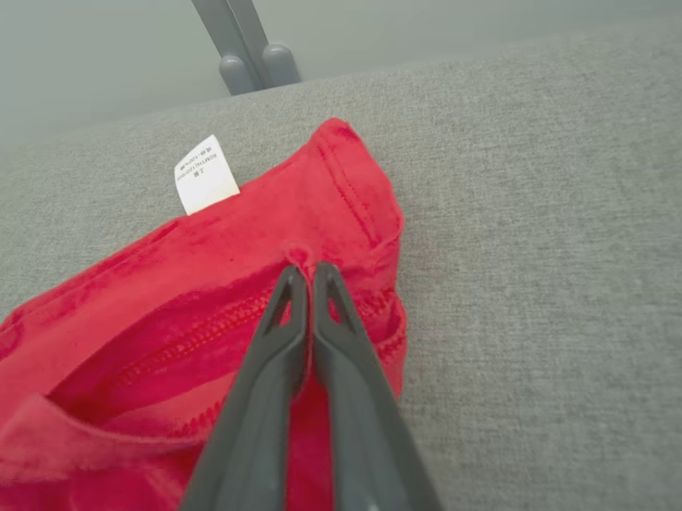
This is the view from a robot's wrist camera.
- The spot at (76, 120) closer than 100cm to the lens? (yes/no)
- yes
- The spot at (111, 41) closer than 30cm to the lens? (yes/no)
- no
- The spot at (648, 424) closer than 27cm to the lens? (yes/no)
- yes
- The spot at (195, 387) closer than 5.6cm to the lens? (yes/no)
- no
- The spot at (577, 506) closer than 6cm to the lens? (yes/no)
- no
